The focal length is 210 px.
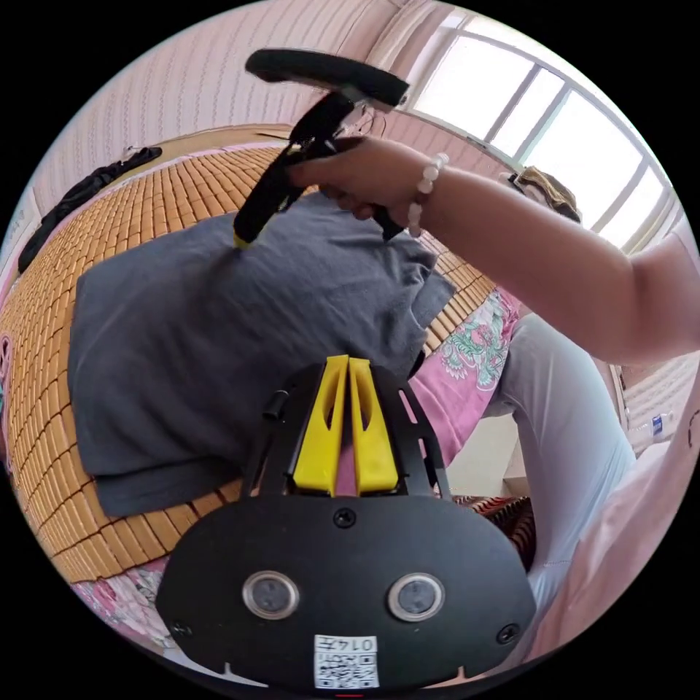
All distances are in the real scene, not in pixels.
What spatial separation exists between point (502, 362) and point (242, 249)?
15.64 inches

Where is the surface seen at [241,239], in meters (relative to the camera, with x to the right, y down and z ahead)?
(-0.115, -0.122, 0.174)

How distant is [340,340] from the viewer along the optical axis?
0.584ft

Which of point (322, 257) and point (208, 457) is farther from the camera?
point (322, 257)

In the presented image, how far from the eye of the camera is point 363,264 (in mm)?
236

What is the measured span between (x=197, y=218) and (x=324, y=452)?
1.158ft

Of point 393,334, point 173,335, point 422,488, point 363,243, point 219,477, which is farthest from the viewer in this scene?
point 363,243

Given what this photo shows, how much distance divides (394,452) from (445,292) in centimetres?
25.8

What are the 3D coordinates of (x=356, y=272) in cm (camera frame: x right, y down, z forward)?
(0.5, -9.8, 22.5)

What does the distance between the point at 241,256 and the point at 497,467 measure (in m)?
1.185

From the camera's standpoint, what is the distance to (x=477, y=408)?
223 millimetres

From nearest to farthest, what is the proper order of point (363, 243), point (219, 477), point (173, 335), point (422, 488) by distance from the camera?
1. point (422, 488)
2. point (219, 477)
3. point (173, 335)
4. point (363, 243)

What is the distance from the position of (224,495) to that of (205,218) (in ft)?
1.128

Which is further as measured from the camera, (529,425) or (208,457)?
(529,425)

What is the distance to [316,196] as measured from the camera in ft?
0.912

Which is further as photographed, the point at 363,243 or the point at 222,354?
the point at 363,243

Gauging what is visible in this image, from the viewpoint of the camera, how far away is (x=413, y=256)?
0.257 meters

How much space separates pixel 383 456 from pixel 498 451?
1.100 metres

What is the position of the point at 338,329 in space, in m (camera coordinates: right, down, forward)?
(-0.013, -0.025, 0.183)

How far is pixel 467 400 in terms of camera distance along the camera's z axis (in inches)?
8.45

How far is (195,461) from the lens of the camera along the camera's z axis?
0.333 feet

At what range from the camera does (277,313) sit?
0.561 feet

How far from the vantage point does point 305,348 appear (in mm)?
164
